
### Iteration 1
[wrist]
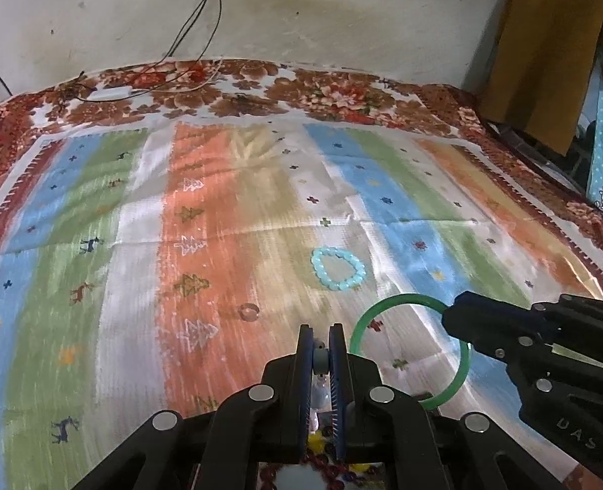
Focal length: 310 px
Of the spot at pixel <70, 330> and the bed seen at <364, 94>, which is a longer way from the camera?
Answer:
bed seen at <364, 94>

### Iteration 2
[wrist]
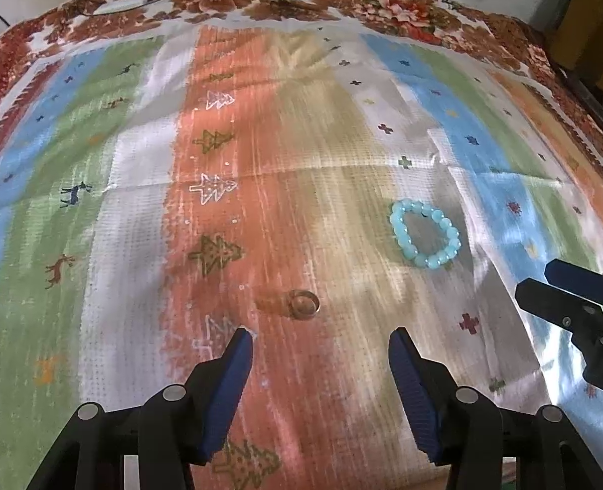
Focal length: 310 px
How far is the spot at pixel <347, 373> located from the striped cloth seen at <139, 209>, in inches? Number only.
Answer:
8.3
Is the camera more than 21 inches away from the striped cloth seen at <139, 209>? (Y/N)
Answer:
N
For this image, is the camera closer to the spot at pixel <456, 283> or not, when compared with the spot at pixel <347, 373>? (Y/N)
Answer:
N
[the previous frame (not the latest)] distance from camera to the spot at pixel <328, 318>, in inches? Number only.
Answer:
13.0

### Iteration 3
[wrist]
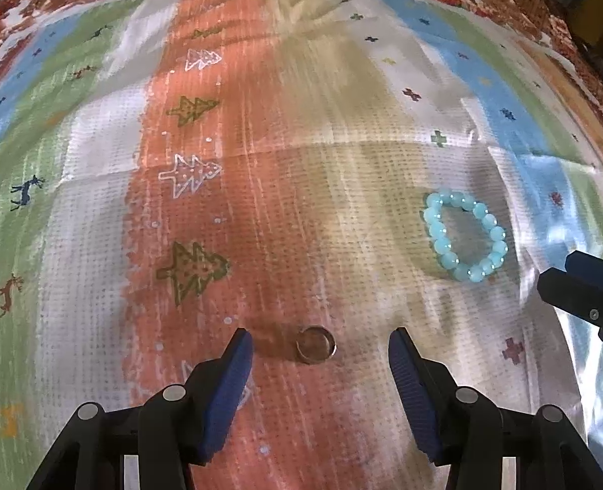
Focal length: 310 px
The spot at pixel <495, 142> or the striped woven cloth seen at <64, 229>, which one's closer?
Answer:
striped woven cloth seen at <64, 229>
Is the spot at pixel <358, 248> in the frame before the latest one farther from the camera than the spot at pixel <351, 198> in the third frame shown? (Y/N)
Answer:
Y
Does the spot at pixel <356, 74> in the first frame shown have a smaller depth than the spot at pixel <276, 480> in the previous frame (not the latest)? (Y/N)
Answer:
N

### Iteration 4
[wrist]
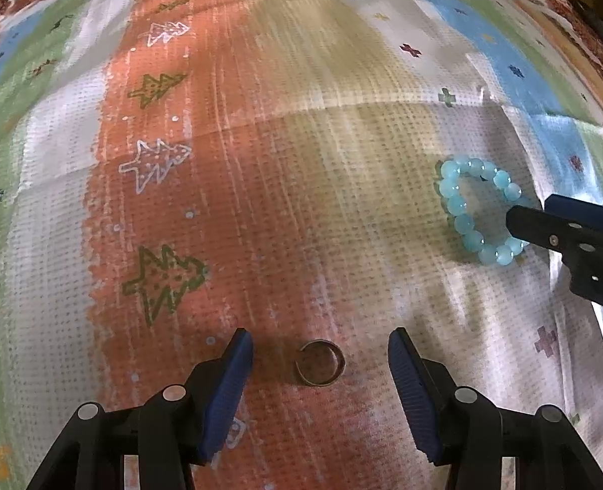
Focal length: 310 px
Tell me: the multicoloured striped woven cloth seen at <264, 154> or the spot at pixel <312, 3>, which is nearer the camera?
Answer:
multicoloured striped woven cloth seen at <264, 154>
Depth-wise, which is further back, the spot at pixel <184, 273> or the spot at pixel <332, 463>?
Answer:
spot at pixel <184, 273>
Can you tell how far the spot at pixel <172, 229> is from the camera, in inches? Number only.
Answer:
5.5

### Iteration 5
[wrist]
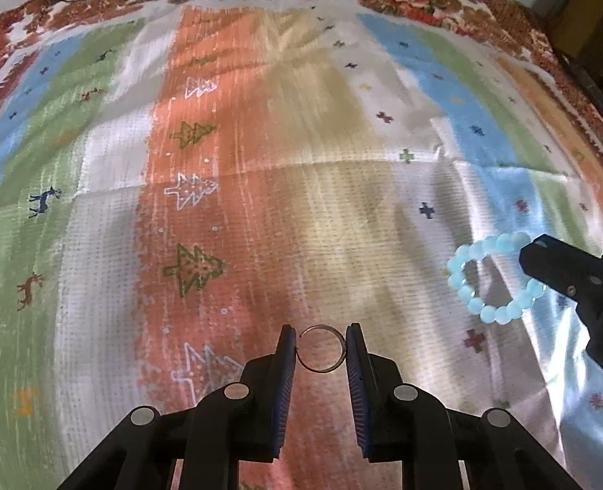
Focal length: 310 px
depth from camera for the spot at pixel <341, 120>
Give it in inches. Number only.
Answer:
11.2
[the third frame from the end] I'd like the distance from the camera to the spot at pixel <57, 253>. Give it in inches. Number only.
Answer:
6.0
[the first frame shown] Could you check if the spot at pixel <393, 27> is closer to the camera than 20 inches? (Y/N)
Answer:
N
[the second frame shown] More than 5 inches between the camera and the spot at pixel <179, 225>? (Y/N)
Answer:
Y
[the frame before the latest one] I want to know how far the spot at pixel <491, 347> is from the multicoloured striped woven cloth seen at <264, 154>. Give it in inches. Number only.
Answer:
6.1
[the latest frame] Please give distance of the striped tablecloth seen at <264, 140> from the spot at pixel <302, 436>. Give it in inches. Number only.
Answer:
9.1
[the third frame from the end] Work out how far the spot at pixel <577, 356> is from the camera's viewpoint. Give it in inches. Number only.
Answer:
6.4
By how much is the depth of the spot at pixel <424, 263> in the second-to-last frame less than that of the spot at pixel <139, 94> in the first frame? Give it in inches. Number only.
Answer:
23.9
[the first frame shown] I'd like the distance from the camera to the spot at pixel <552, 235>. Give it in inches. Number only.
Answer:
22.6
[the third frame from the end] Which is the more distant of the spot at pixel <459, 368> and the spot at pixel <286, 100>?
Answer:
spot at pixel <286, 100>
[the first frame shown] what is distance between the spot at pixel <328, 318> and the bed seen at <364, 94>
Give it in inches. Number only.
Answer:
35.4
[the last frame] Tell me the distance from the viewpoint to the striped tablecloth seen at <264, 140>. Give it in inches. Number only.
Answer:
10.3
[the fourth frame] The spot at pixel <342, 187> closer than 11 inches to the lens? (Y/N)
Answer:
Y
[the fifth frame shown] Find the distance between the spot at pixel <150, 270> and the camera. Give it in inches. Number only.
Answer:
7.6
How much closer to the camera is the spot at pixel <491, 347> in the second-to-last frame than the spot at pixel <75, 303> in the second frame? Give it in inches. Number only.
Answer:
2.2
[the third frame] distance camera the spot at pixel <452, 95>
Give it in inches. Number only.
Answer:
10.3
